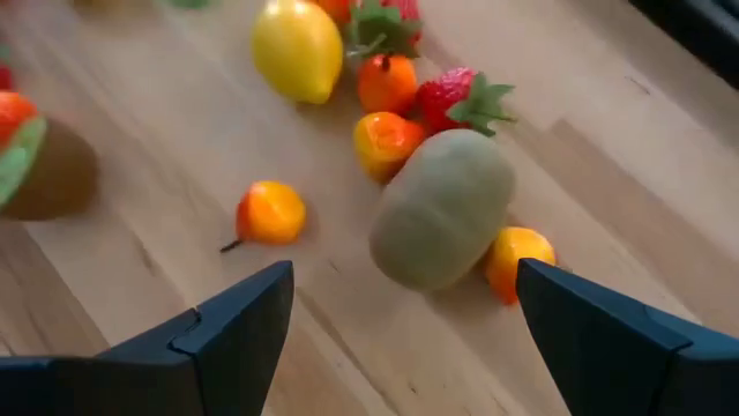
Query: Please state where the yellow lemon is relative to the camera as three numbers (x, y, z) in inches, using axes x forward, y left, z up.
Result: [6.7, 1.4, 2.9]
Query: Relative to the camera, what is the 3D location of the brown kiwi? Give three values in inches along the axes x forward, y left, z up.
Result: [5.8, -1.0, 0.0]
